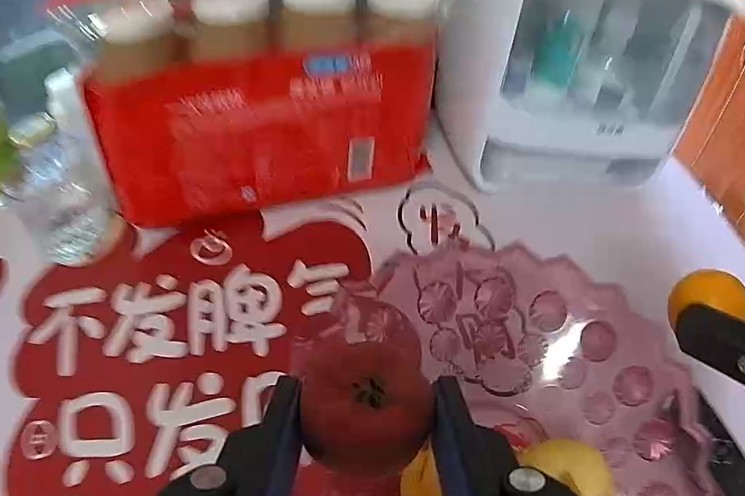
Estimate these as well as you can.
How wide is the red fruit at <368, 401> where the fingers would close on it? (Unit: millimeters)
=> Roughly 31 millimeters
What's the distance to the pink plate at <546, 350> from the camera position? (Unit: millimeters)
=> Roughly 321 millimeters
